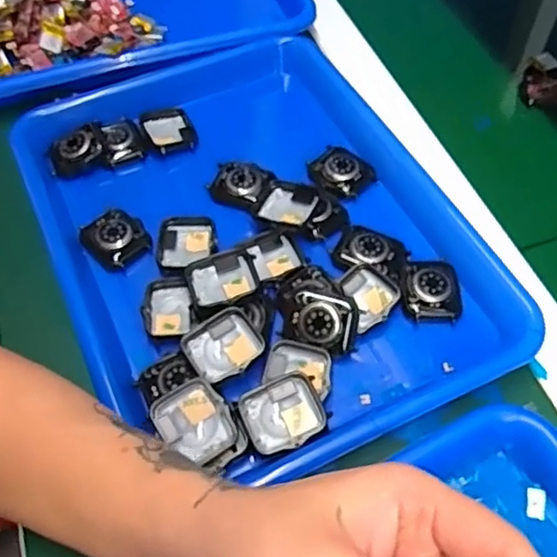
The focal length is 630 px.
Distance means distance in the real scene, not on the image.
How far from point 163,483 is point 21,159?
1.014 feet

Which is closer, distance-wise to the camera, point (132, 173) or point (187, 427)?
point (187, 427)

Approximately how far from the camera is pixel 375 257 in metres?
0.405

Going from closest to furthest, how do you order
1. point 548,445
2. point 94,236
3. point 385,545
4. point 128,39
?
point 385,545 < point 548,445 < point 94,236 < point 128,39

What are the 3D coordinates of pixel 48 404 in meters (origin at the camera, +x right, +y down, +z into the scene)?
(-0.108, 0.060, 0.296)

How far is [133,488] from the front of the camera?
25.6 cm

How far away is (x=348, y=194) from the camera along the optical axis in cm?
44.4

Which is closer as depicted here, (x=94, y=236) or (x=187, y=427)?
(x=187, y=427)

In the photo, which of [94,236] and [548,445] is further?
[94,236]

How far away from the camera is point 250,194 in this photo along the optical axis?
0.440 meters

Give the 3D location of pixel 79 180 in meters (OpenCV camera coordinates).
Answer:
(-0.147, -0.073, 0.465)

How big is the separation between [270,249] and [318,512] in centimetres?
22.8

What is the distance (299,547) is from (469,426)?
15.7 cm

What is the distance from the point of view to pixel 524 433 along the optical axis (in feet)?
1.069

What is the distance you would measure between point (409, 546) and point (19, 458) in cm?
17.0

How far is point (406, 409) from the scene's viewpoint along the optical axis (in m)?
0.337

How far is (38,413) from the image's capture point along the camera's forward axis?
0.948 ft

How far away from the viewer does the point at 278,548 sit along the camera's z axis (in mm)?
208

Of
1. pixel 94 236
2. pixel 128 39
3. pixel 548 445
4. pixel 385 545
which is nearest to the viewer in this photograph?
pixel 385 545

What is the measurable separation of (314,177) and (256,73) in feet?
0.396

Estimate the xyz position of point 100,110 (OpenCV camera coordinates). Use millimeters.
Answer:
(-136, -128, 481)

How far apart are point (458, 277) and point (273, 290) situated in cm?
12.0

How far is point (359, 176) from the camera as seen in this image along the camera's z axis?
447 millimetres
